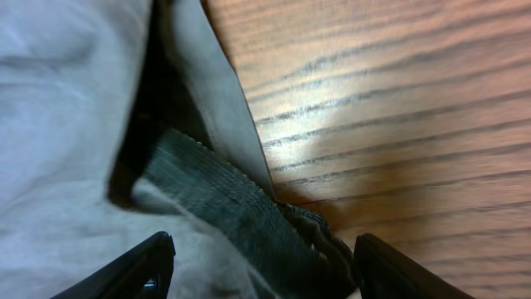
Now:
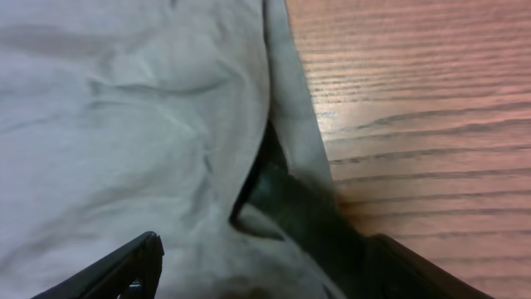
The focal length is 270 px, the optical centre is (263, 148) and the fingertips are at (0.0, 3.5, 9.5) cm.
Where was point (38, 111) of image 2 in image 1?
out of view
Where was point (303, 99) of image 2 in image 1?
[214, 51]
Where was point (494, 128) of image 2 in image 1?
[442, 55]
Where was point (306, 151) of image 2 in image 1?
[229, 113]
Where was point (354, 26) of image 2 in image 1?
out of view
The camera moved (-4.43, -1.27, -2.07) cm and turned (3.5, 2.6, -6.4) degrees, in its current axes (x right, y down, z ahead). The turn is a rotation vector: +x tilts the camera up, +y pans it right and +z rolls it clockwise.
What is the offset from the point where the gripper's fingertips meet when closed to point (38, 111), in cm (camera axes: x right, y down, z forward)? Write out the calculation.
Match in image 1: out of view, so can't triangulate
Depth ≈ 18.9 cm
Right of the camera ≈ -15.9 cm
Down from the camera ≈ -2.6 cm
From the fingertips = (right, down, depth) - fingertips = (-15.9, -2.6, 18.9) - (0.0, 3.5, 9.5) = (-15.9, -6.1, 9.4) cm
Would the fingertips close on that exact spot? no
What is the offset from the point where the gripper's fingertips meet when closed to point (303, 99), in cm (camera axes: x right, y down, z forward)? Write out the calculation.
Match in image 1: (214, 51)
Lens distortion: small
Without the rotation = (214, 51) rotated by (-3.5, -2.6, 6.4) degrees = (213, 63)
Disparity in x = 213 - 303 = -90 px
Pixels from centre = 213 - 263 = -50 px
Depth = (focal length · move right - pixels from centre · move ahead) / disparity = (270 · (-4.43) - (-50) · (-2.07)) / (-90) = (-1196.1 - 103.5) / (-90) = -1299.6 / (-90) = 14.4 cm
Right of the camera = (x - centre x) · depth / focal length = (303 - 263) · 14.4 / 270 = 2.1 cm
Down from the camera = (y - centre y) · depth / focal length = (99 - 148) · 14.4 / 270 = -2.6 cm
From the fingertips = (right, down, depth) - fingertips = (2.1, -2.6, 14.4) - (0.0, 3.5, 9.5) = (2.1, -6.1, 4.9) cm
Would the fingertips close on that exact spot? no
